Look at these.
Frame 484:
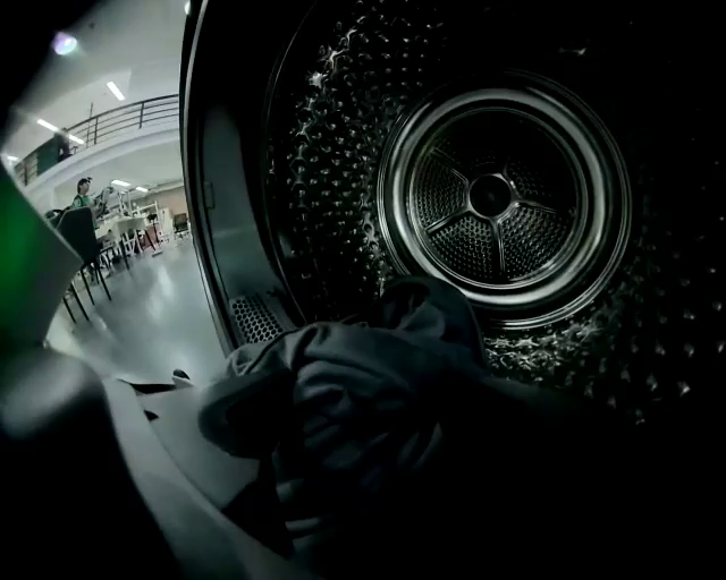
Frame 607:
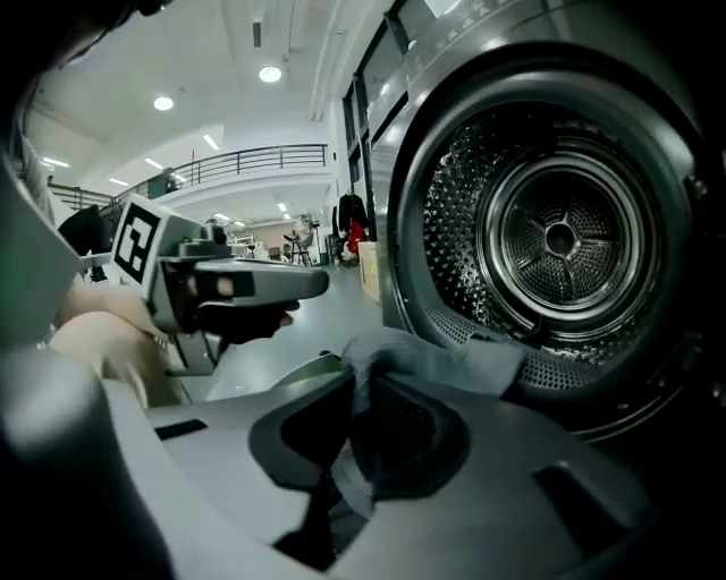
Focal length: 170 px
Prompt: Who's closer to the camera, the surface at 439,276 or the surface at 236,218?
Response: the surface at 439,276

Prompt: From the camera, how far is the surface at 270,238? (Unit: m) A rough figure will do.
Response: 5.33 m

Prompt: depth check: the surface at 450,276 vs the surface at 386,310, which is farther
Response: the surface at 450,276

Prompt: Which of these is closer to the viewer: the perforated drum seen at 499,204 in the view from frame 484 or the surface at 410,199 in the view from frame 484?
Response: the perforated drum seen at 499,204 in the view from frame 484

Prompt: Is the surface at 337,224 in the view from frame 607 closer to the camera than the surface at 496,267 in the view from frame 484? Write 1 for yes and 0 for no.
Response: 0

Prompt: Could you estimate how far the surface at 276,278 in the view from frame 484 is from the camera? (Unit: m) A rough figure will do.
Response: 0.22 m

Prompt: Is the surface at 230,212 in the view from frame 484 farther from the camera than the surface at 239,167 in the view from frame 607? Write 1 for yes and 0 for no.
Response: 0

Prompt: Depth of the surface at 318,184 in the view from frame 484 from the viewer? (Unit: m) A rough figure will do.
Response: 0.34 m

